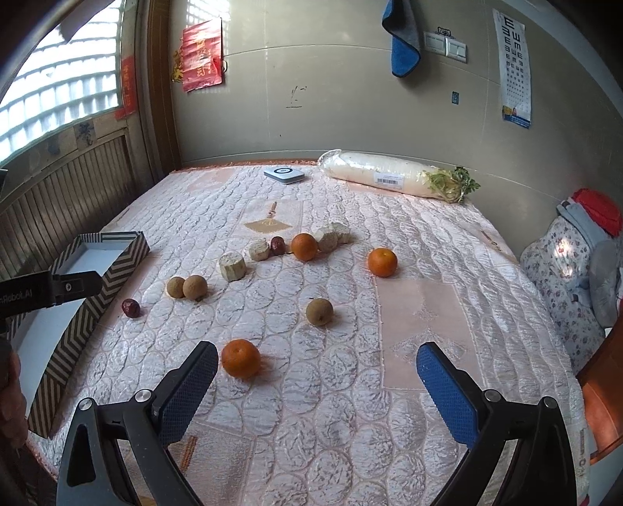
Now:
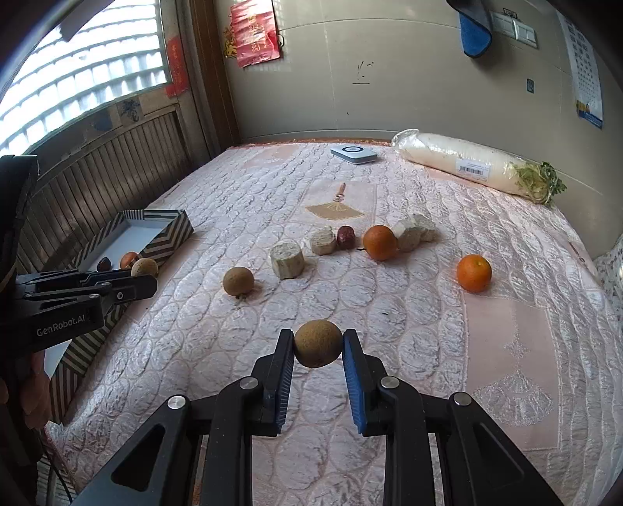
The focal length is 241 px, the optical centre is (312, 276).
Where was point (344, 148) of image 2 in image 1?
[275, 170]
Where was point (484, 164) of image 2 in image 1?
[399, 174]
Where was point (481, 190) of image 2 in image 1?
[397, 197]
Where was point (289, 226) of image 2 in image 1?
[231, 240]
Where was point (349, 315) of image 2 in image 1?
[284, 302]
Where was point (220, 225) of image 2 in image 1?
[172, 243]
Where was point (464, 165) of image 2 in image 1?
[381, 177]
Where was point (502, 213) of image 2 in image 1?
[414, 215]
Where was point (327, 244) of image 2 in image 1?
[263, 251]
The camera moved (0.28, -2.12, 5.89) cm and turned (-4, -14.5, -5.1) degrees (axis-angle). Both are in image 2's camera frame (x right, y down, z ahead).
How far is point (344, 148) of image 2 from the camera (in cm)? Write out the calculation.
In image 1: (275, 170)
Lens distortion: too large to triangulate
Depth ≈ 42.7 cm
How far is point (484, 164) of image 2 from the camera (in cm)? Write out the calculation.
In image 1: (399, 174)
Lens distortion: too large to triangulate
Depth ≈ 28.2 cm
